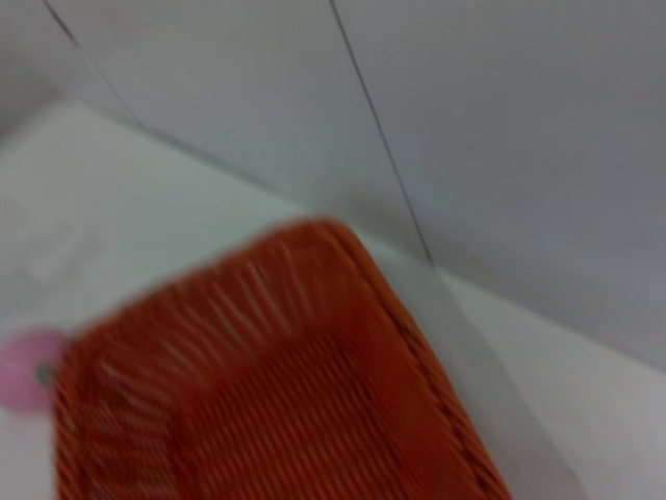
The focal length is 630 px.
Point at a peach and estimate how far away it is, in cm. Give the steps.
Location: (27, 371)
Endpoints: (16, 412), (39, 329)
Span in pixels = sqrt((39 - 16)**2 + (412 - 329)**2) = 86 px
Actual span ~ 6.3 cm
Distance = focal length * actual span / span in pixels = 630 * 6.3 / 86 = 46.2 cm
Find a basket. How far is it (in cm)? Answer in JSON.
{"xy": [271, 386], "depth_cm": 42.9}
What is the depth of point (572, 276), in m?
0.34
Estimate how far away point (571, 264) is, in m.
0.33
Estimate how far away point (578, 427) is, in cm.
35.6
